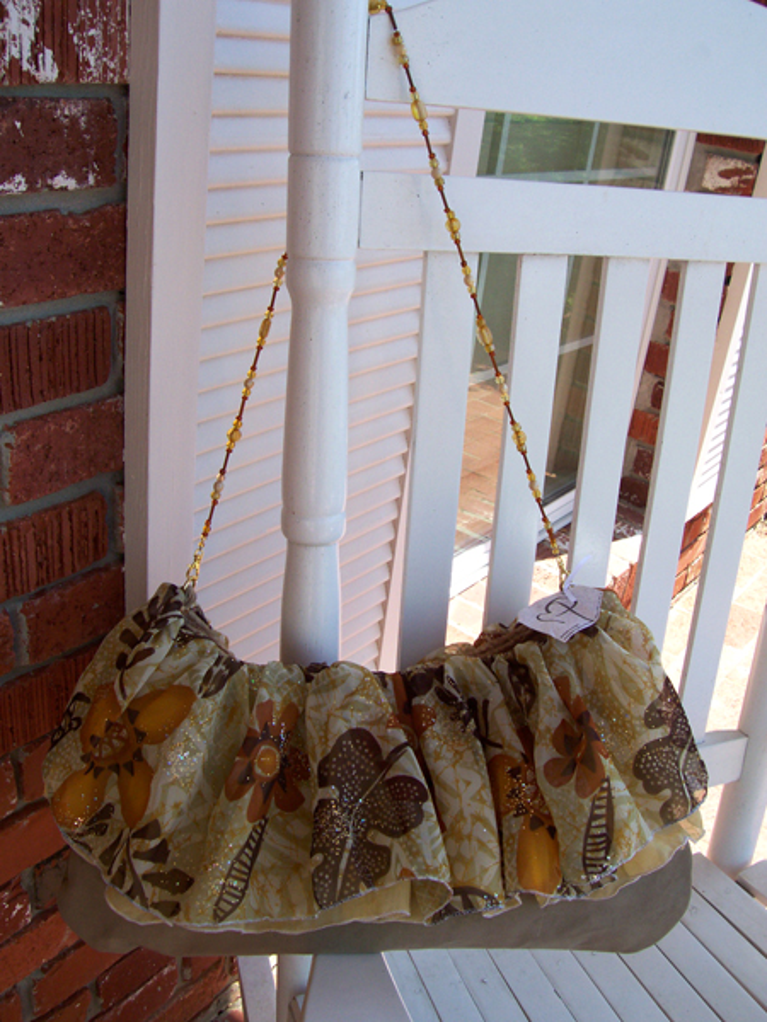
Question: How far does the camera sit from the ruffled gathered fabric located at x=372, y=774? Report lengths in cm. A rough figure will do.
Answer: about 62 cm

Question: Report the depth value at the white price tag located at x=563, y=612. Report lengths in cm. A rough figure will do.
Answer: about 68 cm

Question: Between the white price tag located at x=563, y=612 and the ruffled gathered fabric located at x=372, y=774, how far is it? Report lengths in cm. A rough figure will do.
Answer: about 13 cm

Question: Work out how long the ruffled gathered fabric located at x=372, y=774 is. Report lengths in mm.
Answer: about 300 mm

